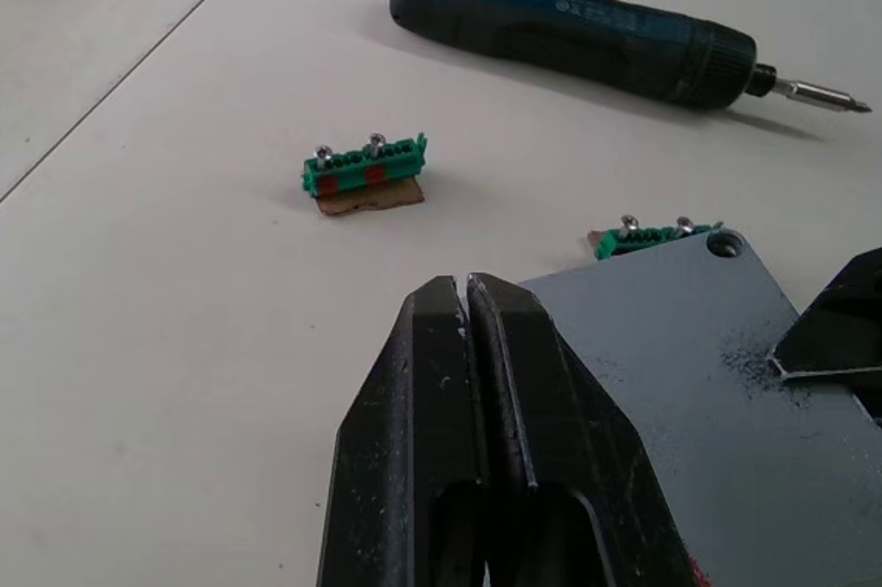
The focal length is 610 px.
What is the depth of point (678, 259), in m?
0.146
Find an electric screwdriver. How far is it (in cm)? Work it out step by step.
Location: (659, 54)
Edges: (621, 87), (641, 7)
Size in the image = sqrt((641 - 621)**2 + (87 - 7)**2) = 82 px
True size ~ 3.6 cm
Distance = focal length * true size / size in the image = 610 * 3.6 / 82 = 26.8 cm
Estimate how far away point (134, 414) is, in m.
0.175
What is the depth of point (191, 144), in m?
0.240
